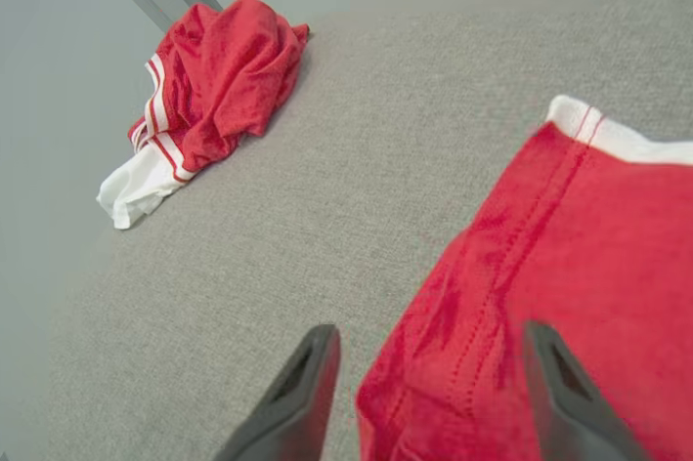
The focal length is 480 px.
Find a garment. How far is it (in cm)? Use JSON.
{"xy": [223, 64], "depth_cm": 36.3}
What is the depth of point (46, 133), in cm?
84.5
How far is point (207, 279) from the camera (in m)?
0.304
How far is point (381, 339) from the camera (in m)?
0.209
